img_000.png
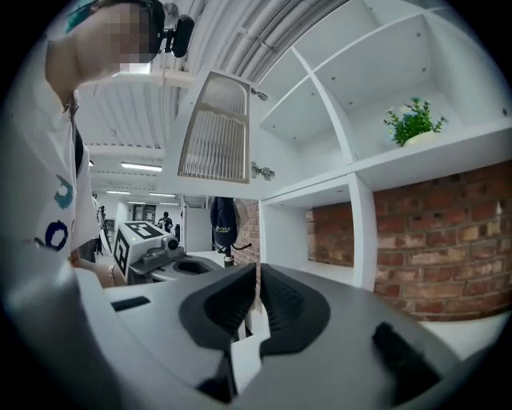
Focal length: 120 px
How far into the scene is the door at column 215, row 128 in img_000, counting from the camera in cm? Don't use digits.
thirty-six centimetres
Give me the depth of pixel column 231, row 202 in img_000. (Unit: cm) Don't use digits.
sixty-five centimetres
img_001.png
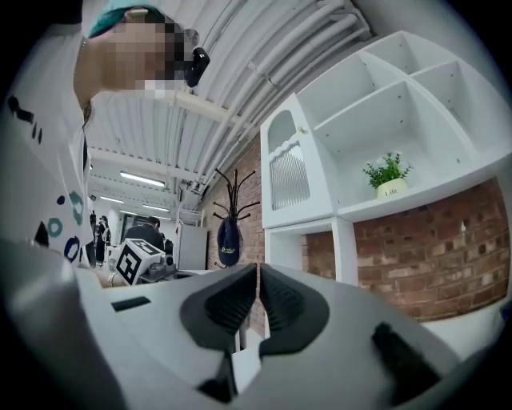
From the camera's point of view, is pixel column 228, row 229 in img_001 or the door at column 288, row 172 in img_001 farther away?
pixel column 228, row 229 in img_001
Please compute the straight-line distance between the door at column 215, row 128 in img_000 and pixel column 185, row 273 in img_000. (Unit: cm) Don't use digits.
forty-two centimetres
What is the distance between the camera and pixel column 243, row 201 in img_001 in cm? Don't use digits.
one hundred forty-two centimetres
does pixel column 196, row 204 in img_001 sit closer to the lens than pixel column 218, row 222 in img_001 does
no
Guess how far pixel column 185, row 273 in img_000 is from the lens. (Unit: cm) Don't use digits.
thirteen centimetres
